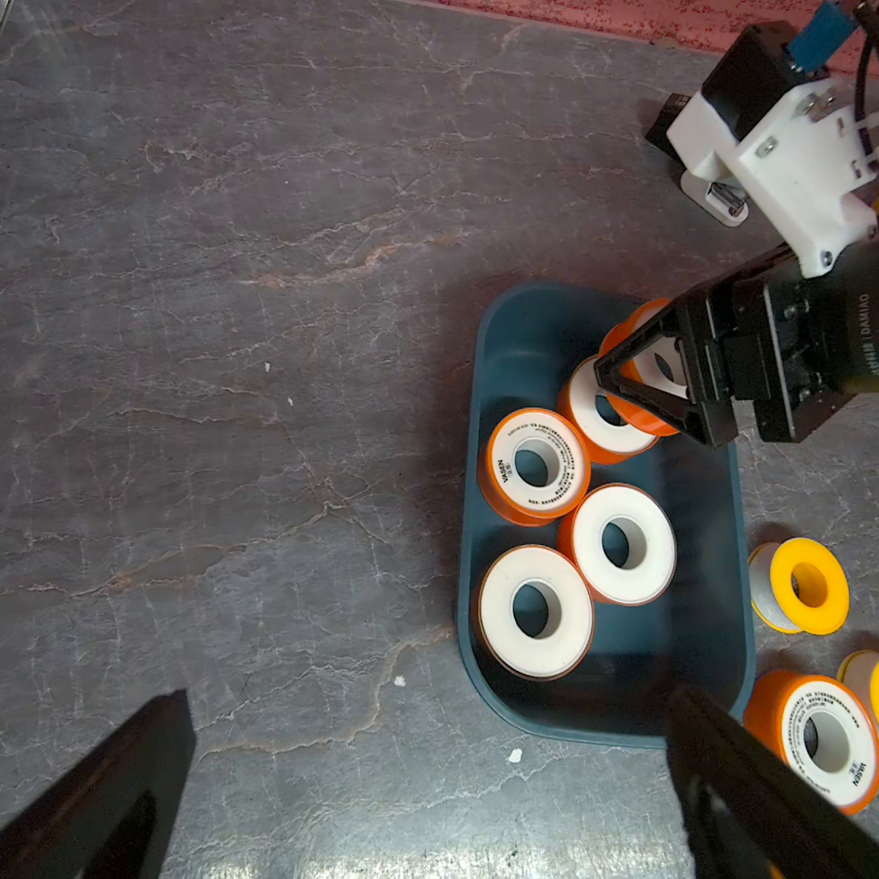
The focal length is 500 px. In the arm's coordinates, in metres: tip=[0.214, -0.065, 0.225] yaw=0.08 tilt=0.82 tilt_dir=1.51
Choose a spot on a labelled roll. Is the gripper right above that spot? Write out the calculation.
Labelled roll: pixel (545, 654)
Going straight down, the gripper lands at: (373, 651)
Offset right in the image ≈ 0.096 m
Offset up in the image ≈ -0.001 m
Image right, in the arm's axes = (cos(yaw), sin(yaw)) = (cos(0.08), sin(0.08)) = (0.997, 0.080)
Image up, in the arm's axes = (-sin(yaw), cos(yaw)) = (-0.080, 0.997)
Move = offset right × image right + offset up × image up = 0.096 × (0.997, 0.080) + (-0.001) × (-0.080, 0.997) = (0.096, 0.007) m
Target = tip + move = (0.214, -0.065) + (0.096, 0.007) = (0.310, -0.058) m
Distance to move = √(0.096² + 0.007²) = 0.096 m
Lined up (within 0.02 m)? 0.096 ≥ 0.02, so no
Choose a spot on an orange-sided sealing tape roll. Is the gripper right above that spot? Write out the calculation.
Orange-sided sealing tape roll: pixel (535, 431)
Going straight down, the gripper lands at: (373, 651)
Offset right in the image ≈ 0.103 m
Offset up in the image ≈ 0.128 m
Image right, in the arm's axes = (cos(yaw), sin(yaw)) = (cos(0.08), sin(0.08)) = (0.997, 0.080)
Image up, in the arm's axes = (-sin(yaw), cos(yaw)) = (-0.080, 0.997)
Move = offset right × image right + offset up × image up = 0.103 × (0.997, 0.080) + 0.128 × (-0.080, 0.997) = (0.092, 0.136) m
Target = tip + move = (0.214, -0.065) + (0.092, 0.136) = (0.306, 0.071) m
Distance to move = √(0.092² + 0.136²) = 0.164 m
Lined up (within 0.02 m)? 0.164 ≥ 0.02, so no
